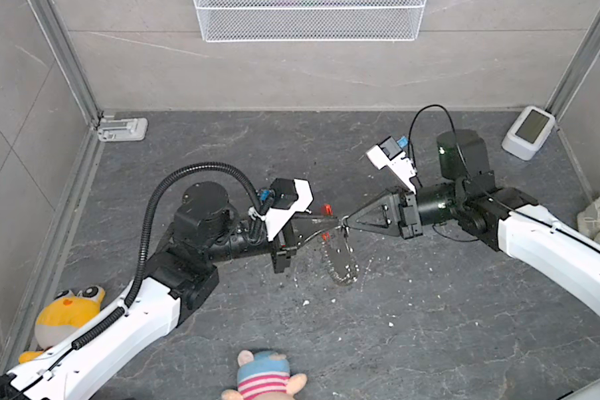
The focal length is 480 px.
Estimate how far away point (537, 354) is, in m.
0.857
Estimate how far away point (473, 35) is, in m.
1.106
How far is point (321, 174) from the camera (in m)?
1.117
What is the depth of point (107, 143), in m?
1.166
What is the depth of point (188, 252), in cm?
62.0
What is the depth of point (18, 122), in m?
0.963
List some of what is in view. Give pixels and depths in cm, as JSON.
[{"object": "white wire mesh basket", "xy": [383, 4], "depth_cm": 89.9}, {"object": "white digital clock device", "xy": [534, 125], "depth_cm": 114.9}]
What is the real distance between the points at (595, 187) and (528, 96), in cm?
27.5
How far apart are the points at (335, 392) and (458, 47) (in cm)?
78.5
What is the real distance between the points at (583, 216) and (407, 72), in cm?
49.7
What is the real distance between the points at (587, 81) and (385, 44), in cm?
50.8
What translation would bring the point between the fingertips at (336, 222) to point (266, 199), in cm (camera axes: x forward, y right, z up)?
-11.5, -9.2, 4.4
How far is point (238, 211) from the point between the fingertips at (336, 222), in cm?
15.8
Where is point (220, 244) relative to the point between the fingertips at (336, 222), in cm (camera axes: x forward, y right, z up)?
-7.2, -15.5, -1.9
